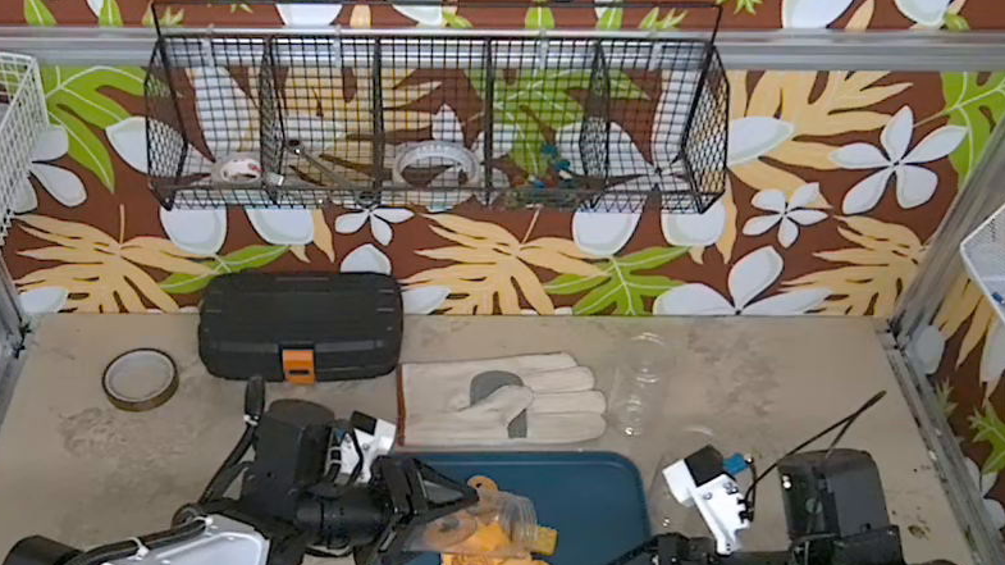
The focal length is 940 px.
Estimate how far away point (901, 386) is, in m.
1.204
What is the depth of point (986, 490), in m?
1.125
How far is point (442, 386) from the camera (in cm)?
116.6
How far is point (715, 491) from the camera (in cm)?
75.4
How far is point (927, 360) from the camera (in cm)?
125.5
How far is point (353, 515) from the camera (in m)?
0.823
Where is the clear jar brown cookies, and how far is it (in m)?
(639, 395), 1.115 m
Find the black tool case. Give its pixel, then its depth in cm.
(287, 328), 115.6 cm
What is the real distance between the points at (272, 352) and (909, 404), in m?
0.802
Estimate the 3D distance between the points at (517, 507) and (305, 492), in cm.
21.4
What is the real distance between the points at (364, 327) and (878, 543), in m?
0.666
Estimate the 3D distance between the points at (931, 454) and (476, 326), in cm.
57.8
